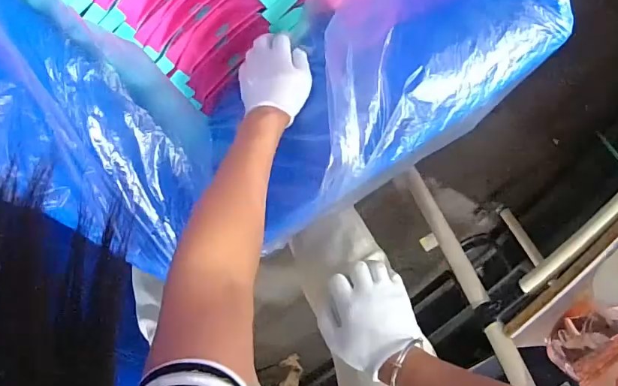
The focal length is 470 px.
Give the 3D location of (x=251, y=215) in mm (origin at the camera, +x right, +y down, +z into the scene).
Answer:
(-51, 21, 417)

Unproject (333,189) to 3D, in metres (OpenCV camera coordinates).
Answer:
(0.024, -0.003, 0.469)

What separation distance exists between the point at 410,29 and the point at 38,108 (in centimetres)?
36.6

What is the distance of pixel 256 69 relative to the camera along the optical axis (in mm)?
552

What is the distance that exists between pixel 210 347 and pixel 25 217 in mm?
243

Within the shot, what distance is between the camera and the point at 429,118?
428 millimetres

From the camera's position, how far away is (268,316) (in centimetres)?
149.3

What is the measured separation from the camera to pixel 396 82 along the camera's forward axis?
425mm

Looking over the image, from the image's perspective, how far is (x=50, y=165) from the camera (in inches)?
15.59

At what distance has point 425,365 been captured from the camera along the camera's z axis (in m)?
0.432

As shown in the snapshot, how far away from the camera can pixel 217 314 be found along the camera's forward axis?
0.327 metres

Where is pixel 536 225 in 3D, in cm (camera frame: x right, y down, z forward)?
(71.1, 11.1, 133.8)

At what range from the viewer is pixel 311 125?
0.530 m

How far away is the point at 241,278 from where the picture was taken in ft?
1.212
